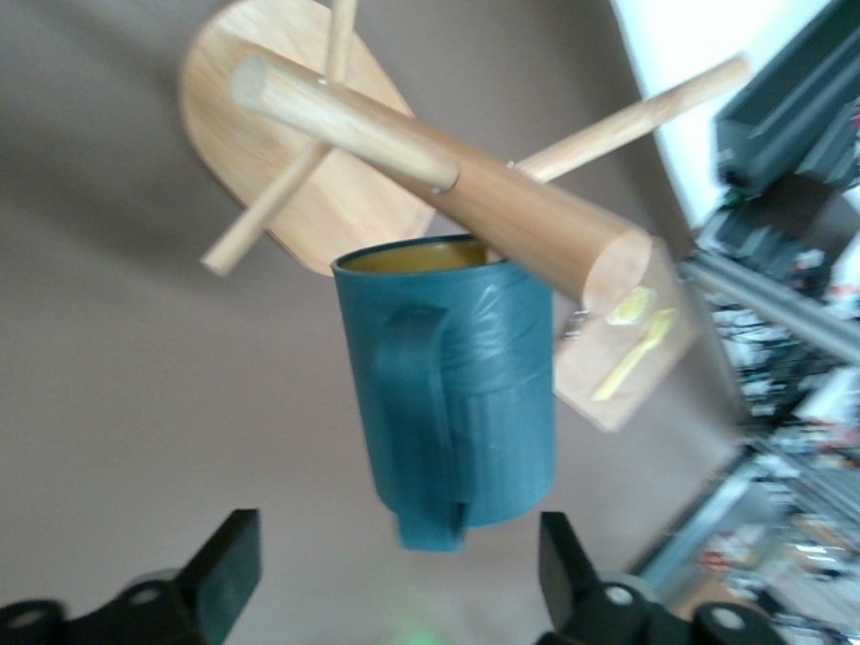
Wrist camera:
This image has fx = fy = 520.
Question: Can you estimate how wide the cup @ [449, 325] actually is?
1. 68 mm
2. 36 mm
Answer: 1.

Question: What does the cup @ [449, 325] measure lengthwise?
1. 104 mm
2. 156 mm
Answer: 1.

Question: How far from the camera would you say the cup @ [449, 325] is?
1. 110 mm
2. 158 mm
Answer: 2.

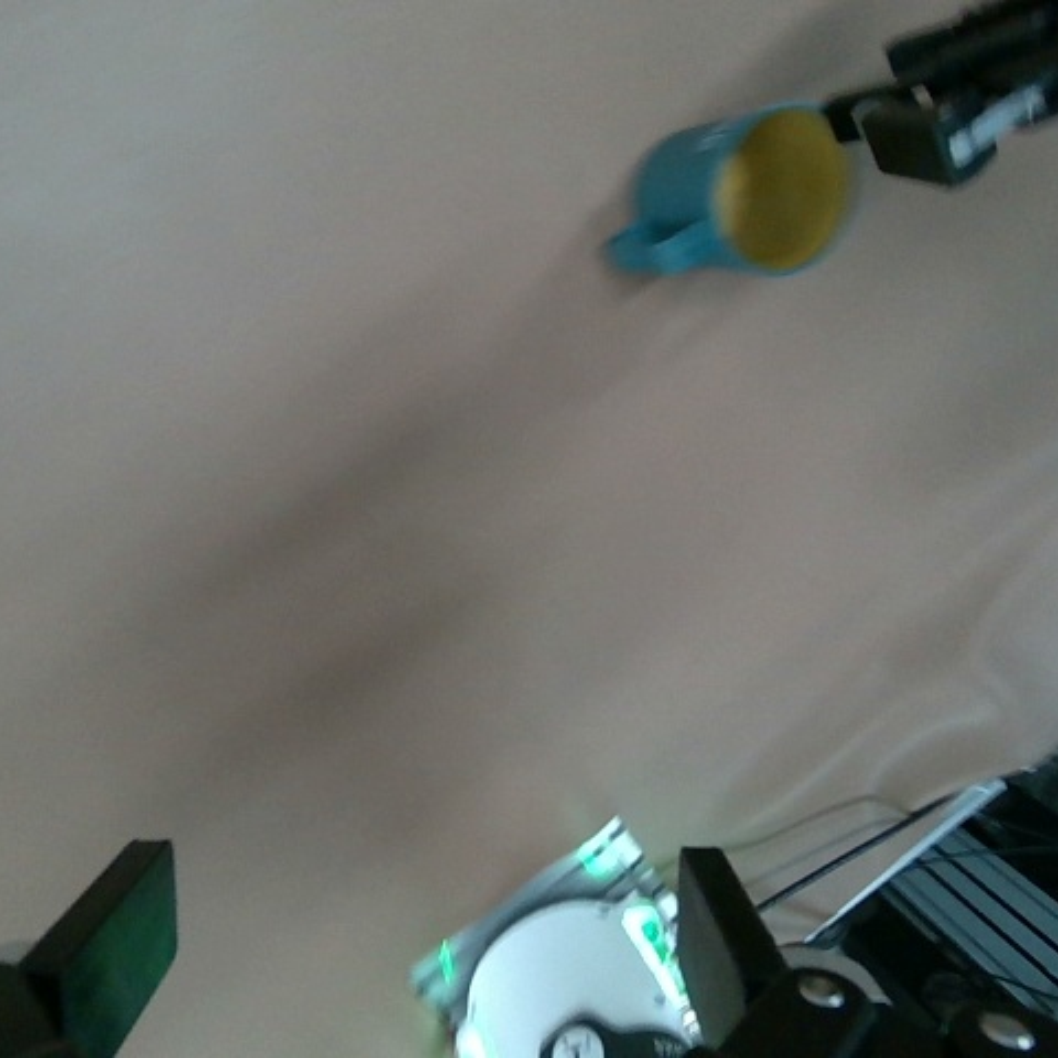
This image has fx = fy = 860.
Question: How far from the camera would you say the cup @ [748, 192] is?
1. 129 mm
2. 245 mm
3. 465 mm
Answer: 3.

